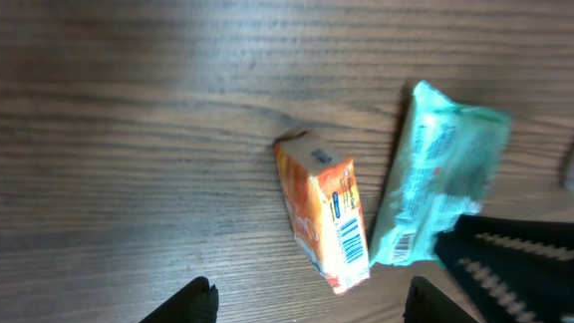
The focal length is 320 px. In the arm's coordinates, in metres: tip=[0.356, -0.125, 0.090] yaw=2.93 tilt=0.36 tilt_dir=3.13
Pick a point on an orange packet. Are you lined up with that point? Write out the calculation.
Orange packet: pixel (316, 170)
Where the gripper would land: (242, 176)
Gap right in the image ≈ 0.025 m
Gap up in the image ≈ 0.018 m
Image right, in the arm's axes = (cos(yaw), sin(yaw)) = (cos(2.93), sin(2.93)) = (-0.978, 0.210)
Image up, in the arm's axes = (-sin(yaw), cos(yaw)) = (-0.210, -0.978)
Move = gap right × image right + gap up × image up = 0.025 × (-0.978, 0.210) + 0.018 × (-0.210, -0.978) = (-0.028, -0.012) m
Target = tip + move = (0.356, -0.125) + (-0.028, -0.012) = (0.328, -0.137) m
Length of the move = √((-0.028)² + (-0.012)²) = 0.030 m
Lined up (within 0.02 m)? 0.030 ≥ 0.02, so no
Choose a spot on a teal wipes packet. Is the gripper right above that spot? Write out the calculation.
Teal wipes packet: pixel (455, 134)
Where the gripper would land: (242, 176)
Gap right in the image ≈ 0.125 m
Gap up in the image ≈ 0.022 m
Image right, in the arm's axes = (cos(yaw), sin(yaw)) = (cos(2.93), sin(2.93)) = (-0.978, 0.210)
Image up, in the arm's axes = (-sin(yaw), cos(yaw)) = (-0.210, -0.978)
Move = gap right × image right + gap up × image up = 0.125 × (-0.978, 0.210) + 0.022 × (-0.210, -0.978) = (-0.127, 0.005) m
Target = tip + move = (0.356, -0.125) + (-0.127, 0.005) = (0.229, -0.120) m
Length of the move = √((-0.127)² + 0.005²) = 0.127 m
Lined up (within 0.02 m)? 0.127 ≥ 0.02, so no
